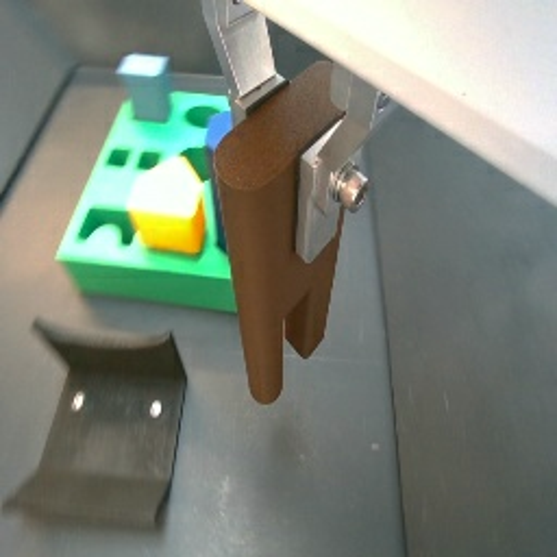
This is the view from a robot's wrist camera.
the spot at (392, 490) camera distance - 305 millimetres
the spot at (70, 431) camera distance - 314 millimetres
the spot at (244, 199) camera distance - 117 millimetres
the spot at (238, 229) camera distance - 127 millimetres
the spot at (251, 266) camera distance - 139 millimetres
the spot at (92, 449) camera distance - 308 millimetres
